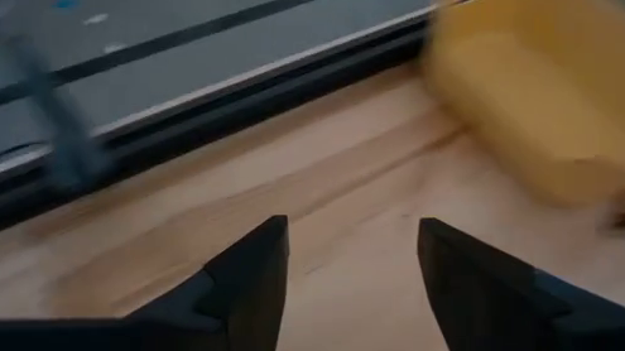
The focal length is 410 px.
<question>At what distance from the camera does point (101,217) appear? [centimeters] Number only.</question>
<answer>21.4</answer>
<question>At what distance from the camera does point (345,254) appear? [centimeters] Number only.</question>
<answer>21.2</answer>
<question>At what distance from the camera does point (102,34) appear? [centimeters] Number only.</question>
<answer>130.8</answer>
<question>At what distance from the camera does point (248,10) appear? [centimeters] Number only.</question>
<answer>138.3</answer>
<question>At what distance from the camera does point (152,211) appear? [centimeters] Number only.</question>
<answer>21.7</answer>
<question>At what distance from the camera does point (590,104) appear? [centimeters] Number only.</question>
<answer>26.9</answer>
